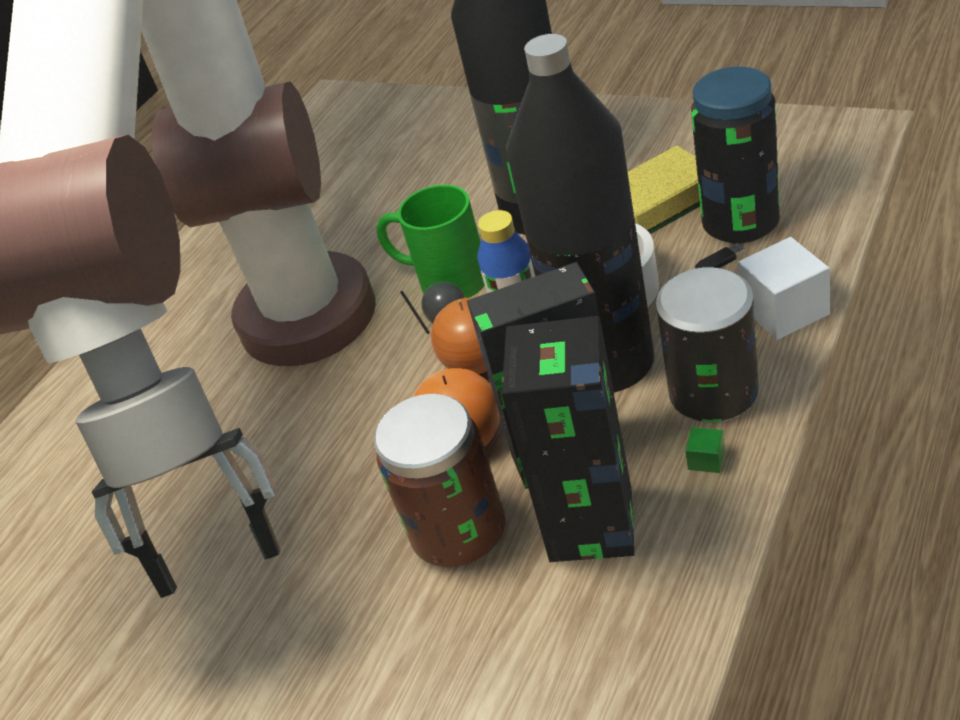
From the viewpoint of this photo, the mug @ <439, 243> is 105.6 cm away.
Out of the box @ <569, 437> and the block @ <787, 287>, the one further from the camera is the block.
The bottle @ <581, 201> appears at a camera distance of 83.5 cm.
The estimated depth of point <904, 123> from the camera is 116.0 cm.
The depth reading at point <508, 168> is 110.5 cm.
